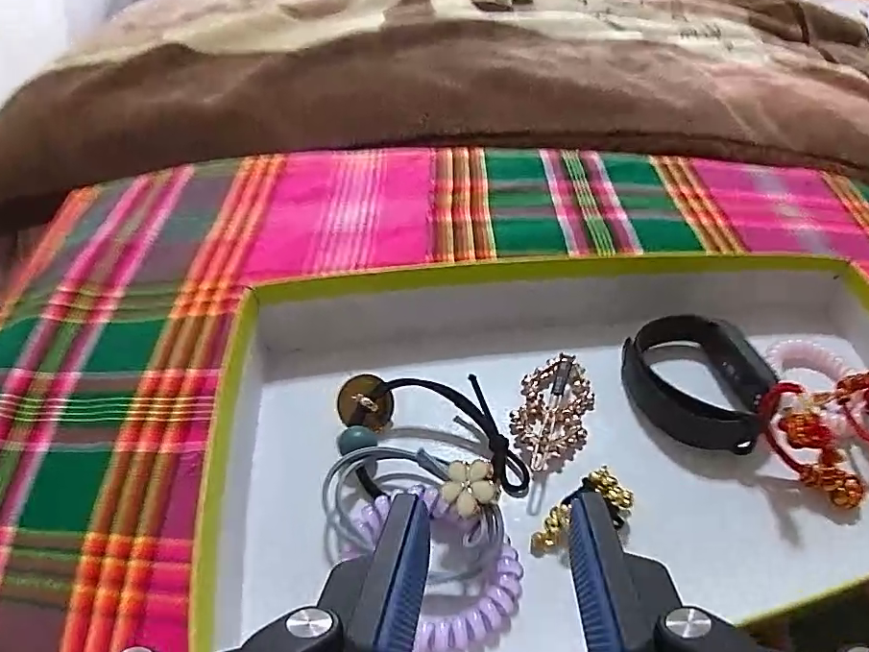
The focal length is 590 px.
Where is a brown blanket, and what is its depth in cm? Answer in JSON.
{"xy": [464, 69], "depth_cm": 65.4}
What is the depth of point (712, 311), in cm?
25.6
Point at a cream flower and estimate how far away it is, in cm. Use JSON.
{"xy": [469, 480], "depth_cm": 16.9}
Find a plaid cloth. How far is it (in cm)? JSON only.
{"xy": [79, 454], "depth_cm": 18.5}
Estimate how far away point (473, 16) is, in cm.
76.6
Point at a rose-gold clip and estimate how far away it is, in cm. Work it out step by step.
Position in the image: (555, 410)
Opposite edges: (525, 374), (579, 451)
Size in the image = √((579 - 525)² + (451 - 374)²) = 94 px
Physical size ≈ 3.6 cm
Depth = focal length · physical size / size in the image = 590 · 3.6 / 94 = 22.6 cm
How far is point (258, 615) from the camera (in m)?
0.153
